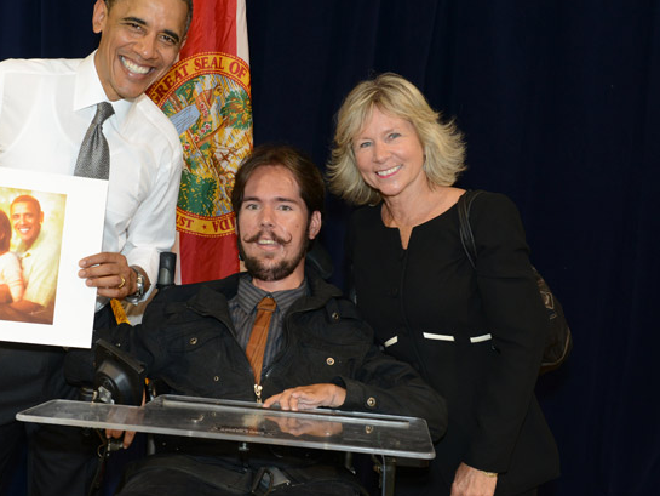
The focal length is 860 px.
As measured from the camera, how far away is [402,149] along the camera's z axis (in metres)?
2.46

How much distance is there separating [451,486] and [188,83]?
6.16 feet

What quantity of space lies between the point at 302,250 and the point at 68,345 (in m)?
0.78

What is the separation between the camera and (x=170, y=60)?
8.56 ft

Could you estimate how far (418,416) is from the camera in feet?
7.31

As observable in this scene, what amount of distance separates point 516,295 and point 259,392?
75 centimetres

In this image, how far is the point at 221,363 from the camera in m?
2.46

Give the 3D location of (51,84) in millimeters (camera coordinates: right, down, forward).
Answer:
(-834, -491, 2525)

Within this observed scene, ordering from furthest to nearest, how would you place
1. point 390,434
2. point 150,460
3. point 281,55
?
1. point 281,55
2. point 150,460
3. point 390,434

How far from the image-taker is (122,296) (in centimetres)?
245

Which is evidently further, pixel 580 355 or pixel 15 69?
pixel 580 355

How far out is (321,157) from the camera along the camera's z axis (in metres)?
3.77

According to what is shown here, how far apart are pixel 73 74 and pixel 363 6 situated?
1.53 m

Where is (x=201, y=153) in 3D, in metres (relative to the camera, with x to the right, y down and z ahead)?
(-0.51, -0.37, 3.40)

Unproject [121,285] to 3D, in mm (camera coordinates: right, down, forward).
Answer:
(-587, 105, 2381)

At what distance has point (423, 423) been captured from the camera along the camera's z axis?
2.12 metres

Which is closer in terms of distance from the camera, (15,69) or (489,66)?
(15,69)

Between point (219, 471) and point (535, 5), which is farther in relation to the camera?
point (535, 5)

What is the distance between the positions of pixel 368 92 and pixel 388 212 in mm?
357

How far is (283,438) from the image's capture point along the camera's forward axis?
5.96ft

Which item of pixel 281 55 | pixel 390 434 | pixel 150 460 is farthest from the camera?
pixel 281 55

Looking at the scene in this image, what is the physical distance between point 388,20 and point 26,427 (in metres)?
2.28

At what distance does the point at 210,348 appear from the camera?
2470 millimetres
